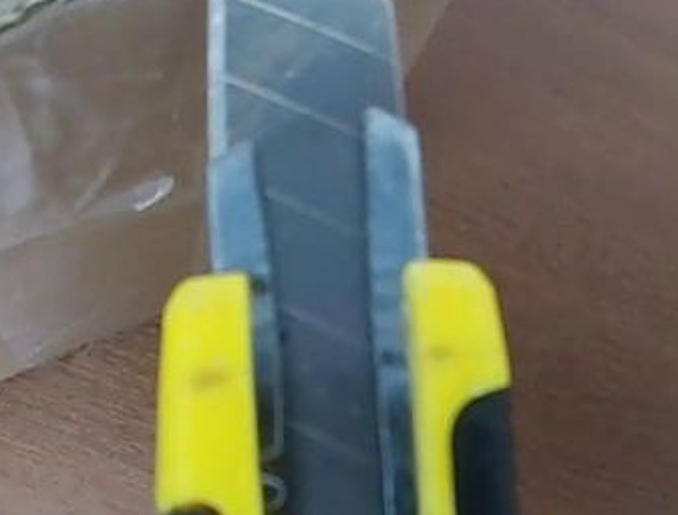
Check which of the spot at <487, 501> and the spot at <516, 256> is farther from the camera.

the spot at <516, 256>

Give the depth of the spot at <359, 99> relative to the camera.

about 7.9 cm

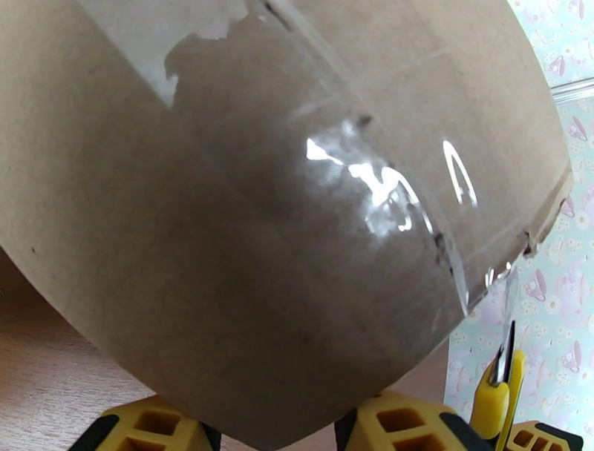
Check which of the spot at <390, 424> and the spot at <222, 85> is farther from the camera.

the spot at <390, 424>

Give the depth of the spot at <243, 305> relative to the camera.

about 5.5 cm

